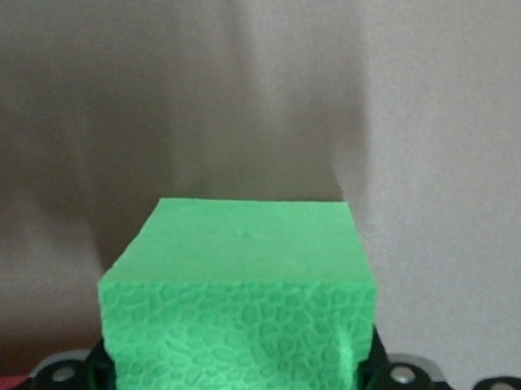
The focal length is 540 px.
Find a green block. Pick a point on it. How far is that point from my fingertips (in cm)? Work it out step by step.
Where the fingertips would meet: at (247, 343), depth ≈ 16.4 cm
Green block: at (238, 304), depth ≈ 11.8 cm
Forward = object depth − fingertip depth = 11.8 − 16.4 = -4.6 cm
Right of the fingertips ≈ 0.1 cm
Down from the fingertips ≈ -2.6 cm
Straight-line distance = √(forward² + right² + down²) = √((-4.6)² + 0.1² + (-2.6)²) = 5.3 cm
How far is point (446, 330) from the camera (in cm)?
19.2
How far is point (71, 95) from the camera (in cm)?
15.6
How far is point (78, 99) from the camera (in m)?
0.157
